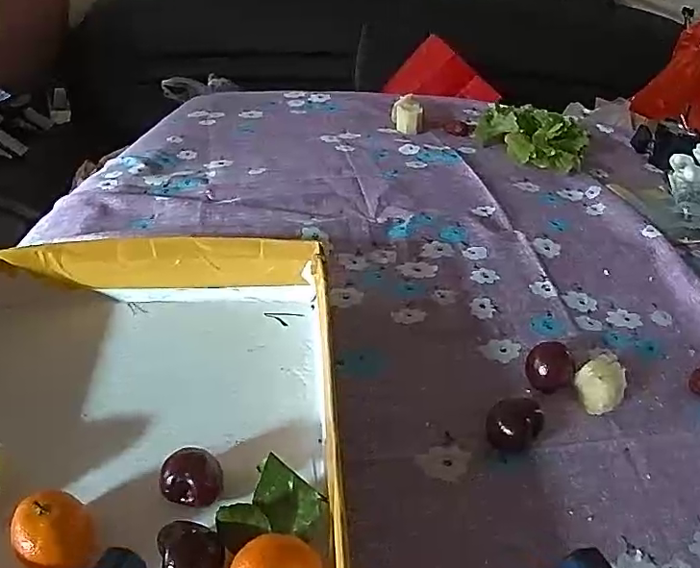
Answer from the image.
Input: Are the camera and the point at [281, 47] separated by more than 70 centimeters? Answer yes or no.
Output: yes
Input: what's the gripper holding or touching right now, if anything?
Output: nothing that can be seen
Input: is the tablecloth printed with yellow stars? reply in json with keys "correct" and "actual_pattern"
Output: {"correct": false, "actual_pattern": "white and blue flowers"}
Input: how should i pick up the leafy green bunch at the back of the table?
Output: grip it gently near its base so the soft leaves don't get crushed or torn.
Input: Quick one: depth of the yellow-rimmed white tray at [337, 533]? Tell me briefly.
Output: Roughly 20.0 centimeters from the viewpoint.
